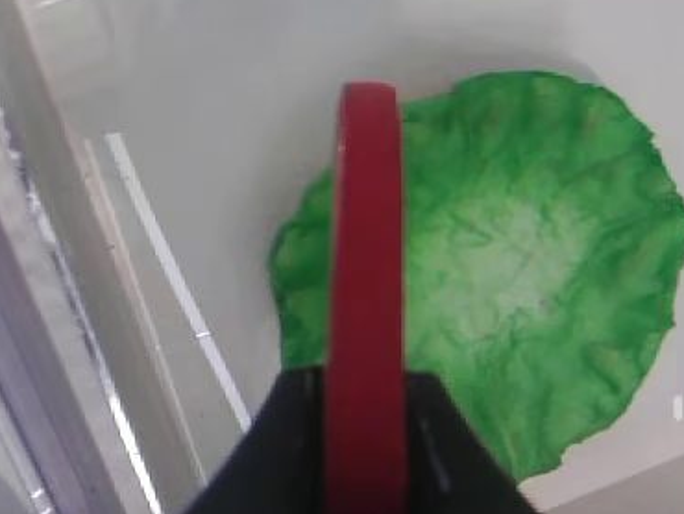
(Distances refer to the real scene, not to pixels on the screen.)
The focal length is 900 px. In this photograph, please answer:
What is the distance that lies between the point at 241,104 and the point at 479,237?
71 millimetres

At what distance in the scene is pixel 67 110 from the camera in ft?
0.718

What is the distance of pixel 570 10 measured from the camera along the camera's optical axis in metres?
0.239

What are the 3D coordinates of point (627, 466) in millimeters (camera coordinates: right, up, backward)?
(95, -69, -306)

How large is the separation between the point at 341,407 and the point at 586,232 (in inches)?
6.63

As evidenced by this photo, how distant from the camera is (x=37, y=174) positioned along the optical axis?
222 millimetres

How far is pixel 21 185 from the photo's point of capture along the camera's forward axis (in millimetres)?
221

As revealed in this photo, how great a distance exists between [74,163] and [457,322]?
10.7 centimetres

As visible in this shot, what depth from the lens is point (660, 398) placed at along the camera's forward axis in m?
0.299

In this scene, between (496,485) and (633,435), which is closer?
(496,485)

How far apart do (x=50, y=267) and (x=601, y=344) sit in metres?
0.151

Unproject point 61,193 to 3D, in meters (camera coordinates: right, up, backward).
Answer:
(-0.069, 0.016, -0.225)

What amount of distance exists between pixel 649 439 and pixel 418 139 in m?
0.147

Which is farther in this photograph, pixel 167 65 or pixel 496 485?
pixel 167 65

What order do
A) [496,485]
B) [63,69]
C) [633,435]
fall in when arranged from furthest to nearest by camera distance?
1. [633,435]
2. [63,69]
3. [496,485]

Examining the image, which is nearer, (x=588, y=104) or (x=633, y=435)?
(x=588, y=104)

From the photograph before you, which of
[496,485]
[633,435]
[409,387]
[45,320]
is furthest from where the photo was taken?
[633,435]

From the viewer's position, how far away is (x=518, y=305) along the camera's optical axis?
0.247 metres

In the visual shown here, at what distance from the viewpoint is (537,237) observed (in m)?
0.241

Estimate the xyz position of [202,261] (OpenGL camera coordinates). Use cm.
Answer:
(-3.7, -0.1, -24.2)

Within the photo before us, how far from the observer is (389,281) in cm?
9.5

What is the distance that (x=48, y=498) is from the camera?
0.258m

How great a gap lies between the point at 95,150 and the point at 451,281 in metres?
0.097
